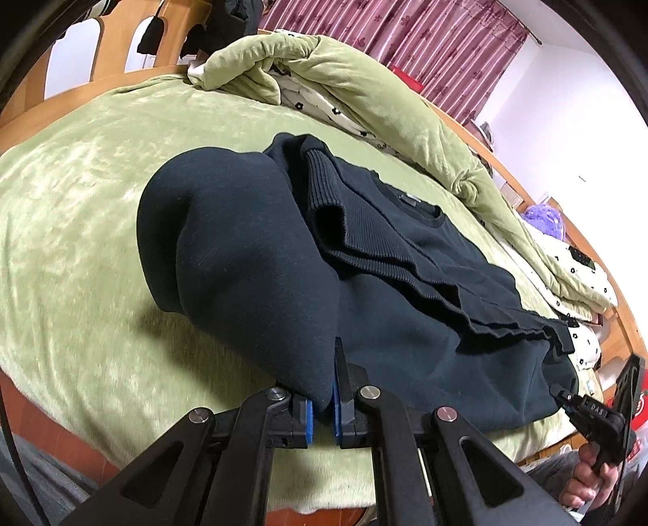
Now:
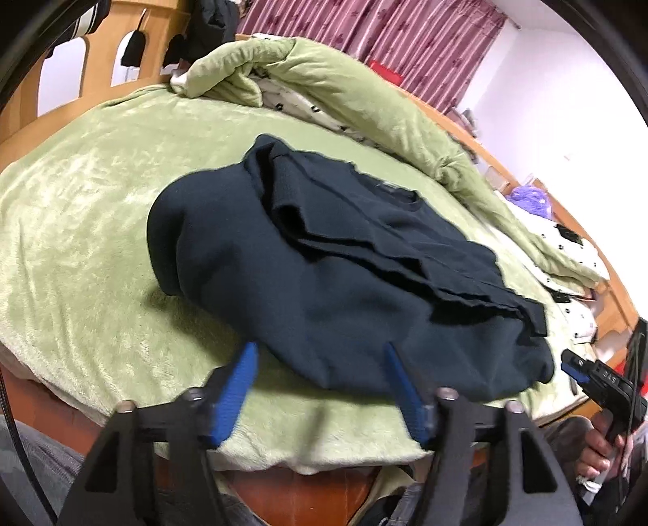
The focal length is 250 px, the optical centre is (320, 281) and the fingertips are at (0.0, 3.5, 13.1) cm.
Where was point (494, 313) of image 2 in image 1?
[521, 338]
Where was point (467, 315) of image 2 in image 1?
[494, 345]
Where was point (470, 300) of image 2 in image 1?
[499, 329]
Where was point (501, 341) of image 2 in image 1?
[529, 366]
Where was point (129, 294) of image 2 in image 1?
[117, 315]
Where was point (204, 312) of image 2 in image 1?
[208, 340]
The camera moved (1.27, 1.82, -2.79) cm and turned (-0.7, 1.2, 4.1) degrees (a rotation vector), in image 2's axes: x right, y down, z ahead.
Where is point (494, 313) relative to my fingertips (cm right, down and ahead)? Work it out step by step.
Match in image 1: (521, 338)
Lens distortion: too large to triangulate
Estimated depth ~ 23.5 cm
Right of the camera ~ 20.1 cm
Down from the camera ~ 3.6 cm
From the fingertips = (right, down, depth) - fingertips = (20.1, 3.6, 23.5) - (0.0, 3.5, 13.1) = (20.1, 0.1, 10.4) cm
Would the fingertips close on that exact spot? no
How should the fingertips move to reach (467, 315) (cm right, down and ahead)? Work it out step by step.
Match in image 1: (494, 345)
Lens distortion: too large to triangulate
Estimated depth ~ 22.8 cm
Right of the camera ~ 15.4 cm
Down from the camera ~ 3.5 cm
From the fingertips = (right, down, depth) - fingertips = (15.4, 3.5, 22.8) - (0.0, 3.5, 13.1) = (15.4, 0.0, 9.7) cm
Would the fingertips close on that exact spot? no
